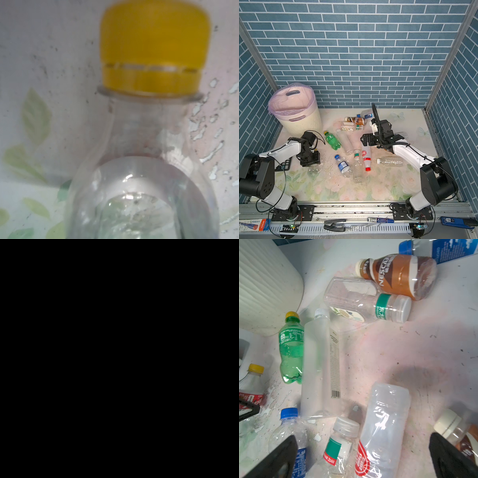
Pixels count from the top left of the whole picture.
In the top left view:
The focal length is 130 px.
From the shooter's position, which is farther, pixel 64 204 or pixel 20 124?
pixel 64 204

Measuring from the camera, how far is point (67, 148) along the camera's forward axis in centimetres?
9.3

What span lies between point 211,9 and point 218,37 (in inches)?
0.49

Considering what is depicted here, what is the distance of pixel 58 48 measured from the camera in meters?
0.075

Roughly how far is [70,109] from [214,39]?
0.286ft

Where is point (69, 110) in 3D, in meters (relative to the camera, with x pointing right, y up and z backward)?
(-0.029, 0.004, -0.084)

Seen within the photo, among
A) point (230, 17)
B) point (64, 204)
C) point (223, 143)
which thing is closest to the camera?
point (230, 17)

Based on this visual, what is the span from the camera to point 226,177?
0.093 metres

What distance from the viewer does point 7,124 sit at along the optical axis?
90 mm

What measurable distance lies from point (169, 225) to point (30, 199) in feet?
0.342

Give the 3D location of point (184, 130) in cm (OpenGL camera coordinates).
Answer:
(4.3, -0.7, -8.3)

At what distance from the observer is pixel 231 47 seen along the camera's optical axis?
6.7 cm

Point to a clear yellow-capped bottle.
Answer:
(138, 186)

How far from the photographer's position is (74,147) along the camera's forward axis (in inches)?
3.63

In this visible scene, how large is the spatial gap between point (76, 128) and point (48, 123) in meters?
0.016

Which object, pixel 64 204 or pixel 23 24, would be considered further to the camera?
pixel 64 204

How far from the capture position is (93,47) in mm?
73

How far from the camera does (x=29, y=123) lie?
0.089 metres
